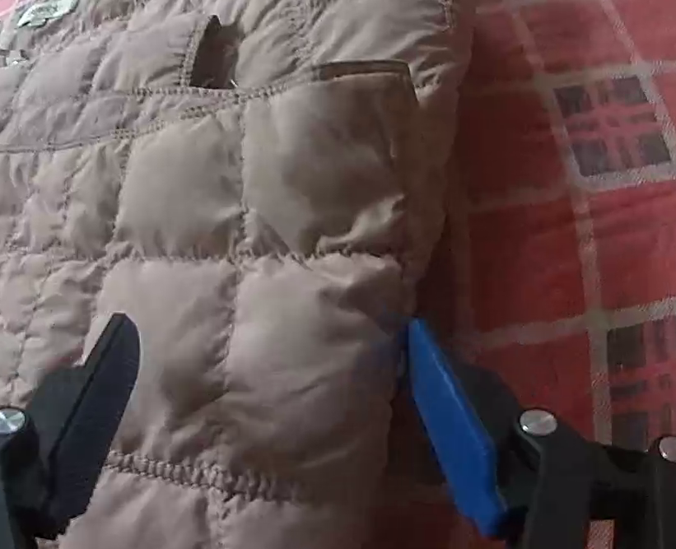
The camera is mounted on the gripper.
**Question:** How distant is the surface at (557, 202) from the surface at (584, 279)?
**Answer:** About 3.1 cm

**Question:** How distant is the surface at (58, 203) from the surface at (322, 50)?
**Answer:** About 11.8 cm

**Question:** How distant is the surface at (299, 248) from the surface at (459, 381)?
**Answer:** About 6.0 cm

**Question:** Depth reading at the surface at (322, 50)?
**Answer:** About 17.3 cm

